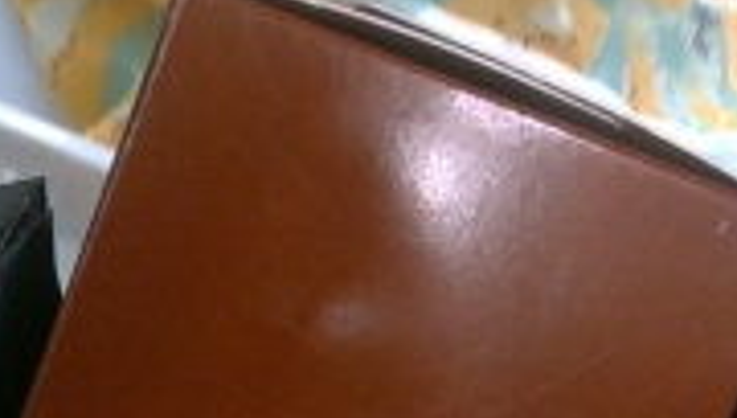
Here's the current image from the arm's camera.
### How distant is the brown box @ 391,362 from pixel 165,227? Answer in m. Tell me briefly.
Looks like 0.020 m.

### How far is pixel 567,47 from where the picture was taken? Answer in m. Tell me briefly.
Close to 0.185 m.

### Which is at less depth: pixel 546,38 or pixel 677,223? Tell me briefly.
pixel 677,223

### What's the depth to pixel 165,227? Answer in m. Tell me briefly.
Estimated at 0.067 m.

### Let me know the depth of the brown box @ 391,362. Answer in m. Answer in a sentence.
The depth is 0.069 m.

### How far does pixel 718,194 lie from the point of view of this shot? Answer in m. Answer in a sentence.
I'd estimate 0.071 m.

